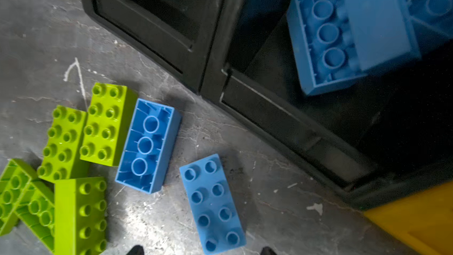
In a coordinate system for this image where y increases upward, would the green brick at (63, 166) get a higher y value than the lime green lego at (113, 101)?
No
Suppose a detector swapped the horizontal pixel positions of the blue brick at (203, 178) and the lime green lego at (113, 101), with x growing rightward. Would the x-value it gives the lime green lego at (113, 101) be too large or too small?
Too large
Relative to the lime green lego at (113, 101), does the gripper go away from or toward it when sliding slightly right in the camera's view?
Away from
Explaining to a person looking back at the camera: is the blue brick at (203, 178) on their left or right relative to the green brick at (63, 166)?
Left
If you swept your gaze across the photo from one side edge to the other, which edge, right or left, should you start from to reach the green brick at (63, 166) as early as possible?
Left
